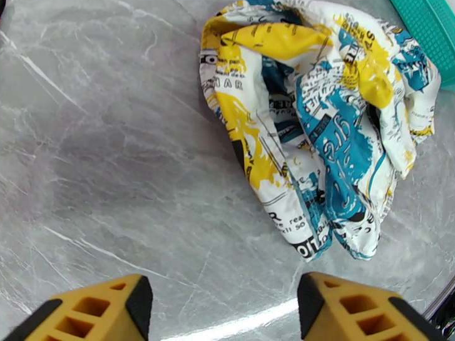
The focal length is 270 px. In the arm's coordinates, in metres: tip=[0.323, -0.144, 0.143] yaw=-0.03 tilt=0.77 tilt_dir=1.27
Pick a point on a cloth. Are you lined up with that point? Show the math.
Cloth: pixel (322, 90)
Spot straight below the gripper: (188, 250)
Gap right in the image ~ 0.079 m
Gap up in the image ~ 0.113 m
Image right, in the arm's axes = (cos(yaw), sin(yaw)) = (cos(-0.03), sin(-0.03)) = (1.000, -0.030)
Image up, in the arm's axes = (-sin(yaw), cos(yaw)) = (0.030, 1.000)
Move = gap right * image right + gap up * image up = 0.079 * (1.000, -0.030) + 0.113 * (0.030, 1.000) = (0.082, 0.111) m
Target = tip + move = (0.323, -0.144) + (0.082, 0.111) = (0.405, -0.033) m
Length of the move = sqrt(0.082**2 + 0.111**2) = 0.138 m
Lined up (within 0.02 m)? 0.138 >= 0.02, so no
